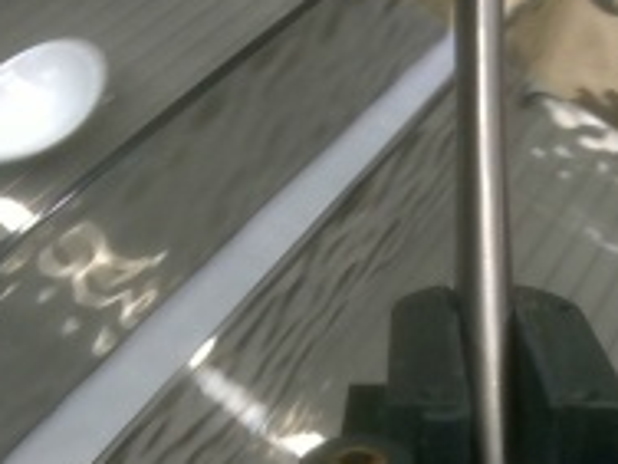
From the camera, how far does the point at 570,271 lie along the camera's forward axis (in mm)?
252

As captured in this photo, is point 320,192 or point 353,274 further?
point 320,192

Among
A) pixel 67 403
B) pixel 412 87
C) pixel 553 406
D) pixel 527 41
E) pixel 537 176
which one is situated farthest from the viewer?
pixel 412 87

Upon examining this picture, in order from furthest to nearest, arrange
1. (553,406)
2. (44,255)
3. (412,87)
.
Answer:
1. (412,87)
2. (44,255)
3. (553,406)

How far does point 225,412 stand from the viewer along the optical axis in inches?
7.10

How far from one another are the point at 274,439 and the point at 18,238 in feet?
0.306

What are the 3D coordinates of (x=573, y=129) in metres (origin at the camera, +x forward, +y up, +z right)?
(0.284, 0.042, 0.108)

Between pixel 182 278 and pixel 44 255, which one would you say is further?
pixel 182 278

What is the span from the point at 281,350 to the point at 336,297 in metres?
0.028

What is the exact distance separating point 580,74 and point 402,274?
113 mm

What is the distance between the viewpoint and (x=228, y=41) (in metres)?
0.308

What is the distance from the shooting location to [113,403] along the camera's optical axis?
0.743 feet

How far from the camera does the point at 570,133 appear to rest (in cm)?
28.4

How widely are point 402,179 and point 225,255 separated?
0.256 ft

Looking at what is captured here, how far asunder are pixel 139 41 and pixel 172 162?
0.123 metres

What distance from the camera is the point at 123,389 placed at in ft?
0.750

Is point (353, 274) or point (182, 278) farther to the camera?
point (182, 278)

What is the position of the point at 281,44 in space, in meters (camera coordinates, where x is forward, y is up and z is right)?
(0.211, 0.053, -0.007)

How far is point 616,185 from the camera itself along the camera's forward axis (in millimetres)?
272

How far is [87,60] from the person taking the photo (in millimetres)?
262

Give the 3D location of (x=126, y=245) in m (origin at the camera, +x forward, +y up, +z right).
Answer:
(0.204, -0.004, -0.048)

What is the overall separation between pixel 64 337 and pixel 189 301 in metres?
0.048

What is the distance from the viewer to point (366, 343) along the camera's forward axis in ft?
0.774
